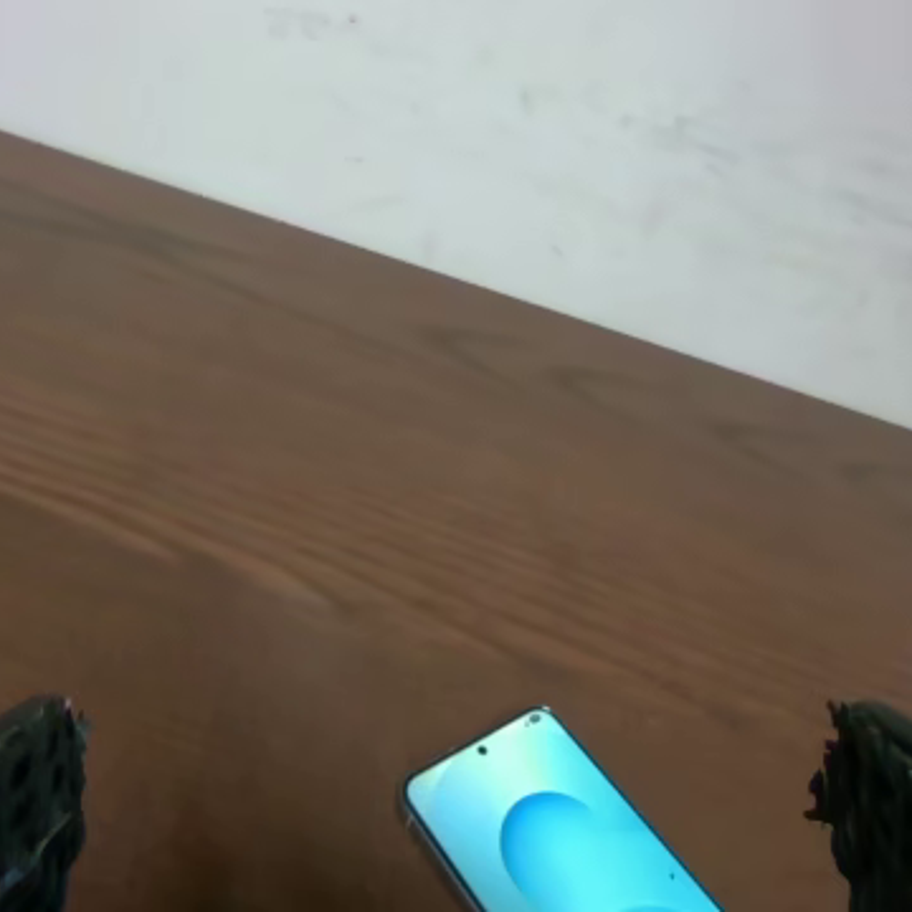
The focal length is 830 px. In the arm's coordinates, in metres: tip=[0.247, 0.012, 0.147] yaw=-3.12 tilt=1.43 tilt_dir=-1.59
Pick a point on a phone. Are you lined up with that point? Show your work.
Phone: at (538, 837)
Where the gripper would land if it went straight down: below the image
Error right in the image ≈ 0.073 m
Error up in the image ≈ 0.084 m
Image right, in the arm's axes = (cos(yaw), sin(yaw)) = (cos(-3.12), sin(-3.12)) = (-1.000, -0.022)
Image up, in the arm's axes = (-sin(yaw), cos(yaw)) = (0.022, -1.000)
Move = error right × image right + error up × image up = 0.073 × (-1.000, -0.022) + 0.084 × (0.022, -1.000) = (-0.071, -0.086) m
Target = tip + move = (0.247, 0.012) + (-0.071, -0.086) = (0.176, -0.074) m
Length of the move = √((-0.071)² + (-0.086)²) = 0.112 m
Lined up (within 0.02 m)? 0.112 ≥ 0.02, so no
